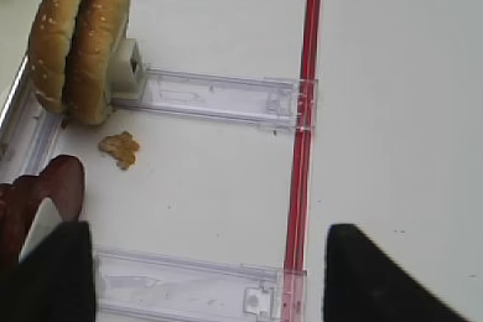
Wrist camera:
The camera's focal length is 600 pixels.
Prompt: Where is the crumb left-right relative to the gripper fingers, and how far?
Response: left: 5.6 cm

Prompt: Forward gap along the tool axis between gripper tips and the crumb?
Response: about 24.6 cm

